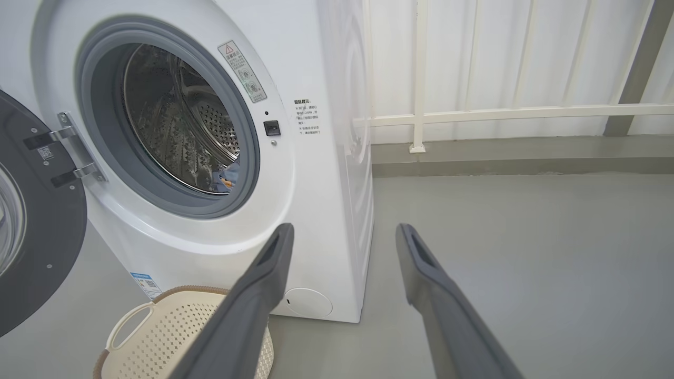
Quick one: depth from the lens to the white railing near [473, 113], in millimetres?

1010 millimetres or so.

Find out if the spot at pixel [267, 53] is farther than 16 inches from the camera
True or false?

false

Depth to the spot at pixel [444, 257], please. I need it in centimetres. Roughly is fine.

The spot at pixel [444, 257] sits about 69 centimetres away.

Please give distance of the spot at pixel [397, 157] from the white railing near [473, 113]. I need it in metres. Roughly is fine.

About 0.34 metres, straight-line.

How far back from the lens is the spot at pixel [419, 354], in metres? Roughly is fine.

The depth is 0.49 metres.

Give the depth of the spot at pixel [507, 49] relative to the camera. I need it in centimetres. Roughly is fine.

I'd estimate 92 centimetres.

